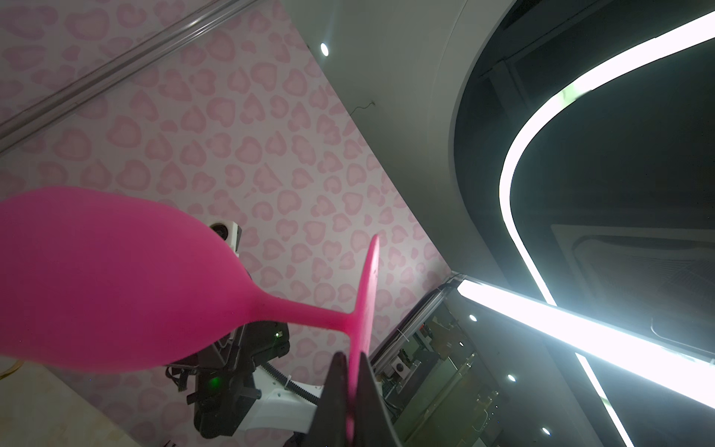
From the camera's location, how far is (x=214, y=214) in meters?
0.683

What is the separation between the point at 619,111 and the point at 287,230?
6.345ft

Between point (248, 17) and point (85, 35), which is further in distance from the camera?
point (248, 17)

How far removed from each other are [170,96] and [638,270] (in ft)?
8.465

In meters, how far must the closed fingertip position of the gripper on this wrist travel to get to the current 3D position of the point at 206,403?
0.298

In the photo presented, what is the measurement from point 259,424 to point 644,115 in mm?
2143

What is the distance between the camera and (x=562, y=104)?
130.5 centimetres

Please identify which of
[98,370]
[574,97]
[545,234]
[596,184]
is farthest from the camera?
[545,234]

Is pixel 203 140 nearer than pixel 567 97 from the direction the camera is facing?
Yes

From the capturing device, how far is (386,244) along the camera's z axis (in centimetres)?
85.3

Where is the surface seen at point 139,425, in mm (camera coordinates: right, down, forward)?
(-538, 486, 643)

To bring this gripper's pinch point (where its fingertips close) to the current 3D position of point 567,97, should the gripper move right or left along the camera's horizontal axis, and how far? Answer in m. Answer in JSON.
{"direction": "right", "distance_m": 1.116}

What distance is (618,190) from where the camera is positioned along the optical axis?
1.549 metres

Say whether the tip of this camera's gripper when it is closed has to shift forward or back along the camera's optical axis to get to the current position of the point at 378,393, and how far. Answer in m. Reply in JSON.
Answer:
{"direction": "back", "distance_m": 0.023}

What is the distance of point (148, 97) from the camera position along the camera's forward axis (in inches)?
24.36

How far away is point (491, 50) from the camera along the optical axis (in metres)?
1.824

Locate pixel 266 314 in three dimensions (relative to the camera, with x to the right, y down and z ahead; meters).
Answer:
(-0.034, 0.035, 0.104)

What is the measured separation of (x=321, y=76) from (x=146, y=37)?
42.6cm

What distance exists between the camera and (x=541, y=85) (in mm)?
1759

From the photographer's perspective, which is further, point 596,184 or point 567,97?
point 596,184

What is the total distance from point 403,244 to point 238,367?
654 millimetres

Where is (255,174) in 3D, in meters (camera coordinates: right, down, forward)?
(-0.263, -0.130, 0.713)

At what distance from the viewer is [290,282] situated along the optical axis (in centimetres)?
75.8

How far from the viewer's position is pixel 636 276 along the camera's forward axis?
1630 millimetres

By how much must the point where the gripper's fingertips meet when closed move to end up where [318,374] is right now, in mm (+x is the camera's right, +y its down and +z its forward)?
(-91, 396, 698)

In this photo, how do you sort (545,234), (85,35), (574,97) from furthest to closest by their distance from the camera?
(545,234) → (574,97) → (85,35)

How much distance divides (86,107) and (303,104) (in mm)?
509
